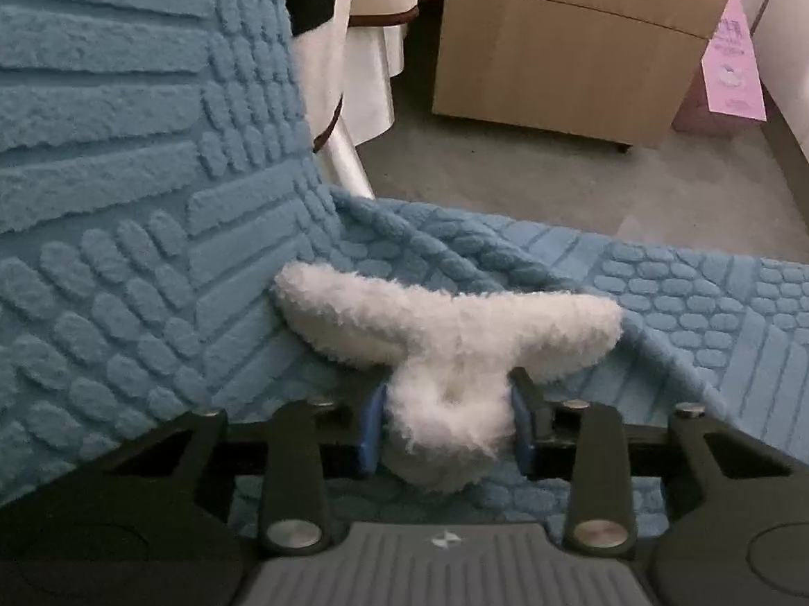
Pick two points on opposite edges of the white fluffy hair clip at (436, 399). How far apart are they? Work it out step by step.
Physical size ≈ 5.5 cm
Edge pixels: (427, 489), (449, 293)
Size in pixels = √((449 - 427)² + (489 - 293)²) = 197 px
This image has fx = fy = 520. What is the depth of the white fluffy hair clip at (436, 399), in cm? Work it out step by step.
Depth = focal length × physical size / size in pixels = 520 × 5.5 / 197 = 14.5 cm
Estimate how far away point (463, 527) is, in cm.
6.1
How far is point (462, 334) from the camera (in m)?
0.135
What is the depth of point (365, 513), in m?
0.139
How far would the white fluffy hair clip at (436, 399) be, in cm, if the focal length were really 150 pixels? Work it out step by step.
Depth = focal length × physical size / size in pixels = 150 × 5.5 / 197 = 4.2 cm
